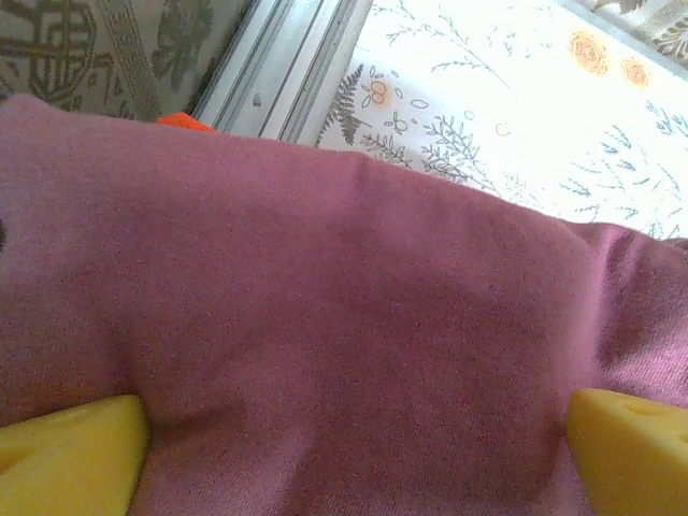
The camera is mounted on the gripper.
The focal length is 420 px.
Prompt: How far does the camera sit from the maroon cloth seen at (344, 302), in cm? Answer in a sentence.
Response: From the viewpoint of this photo, the maroon cloth seen at (344, 302) is 9.4 cm away.

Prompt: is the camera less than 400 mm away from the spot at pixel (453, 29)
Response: Yes

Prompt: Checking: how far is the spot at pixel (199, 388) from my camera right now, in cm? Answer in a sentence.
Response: Along the camera's viewing axis, the spot at pixel (199, 388) is 8.6 cm out.

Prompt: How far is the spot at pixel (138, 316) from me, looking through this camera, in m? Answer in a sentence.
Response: In this image, the depth of the spot at pixel (138, 316) is roughly 0.084 m.

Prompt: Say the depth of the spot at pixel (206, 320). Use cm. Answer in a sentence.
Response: From the viewpoint of this photo, the spot at pixel (206, 320) is 8.6 cm away.

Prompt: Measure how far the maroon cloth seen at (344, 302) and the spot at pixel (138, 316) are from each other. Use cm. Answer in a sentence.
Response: The actual distance between the maroon cloth seen at (344, 302) and the spot at pixel (138, 316) is close to 4.3 cm.

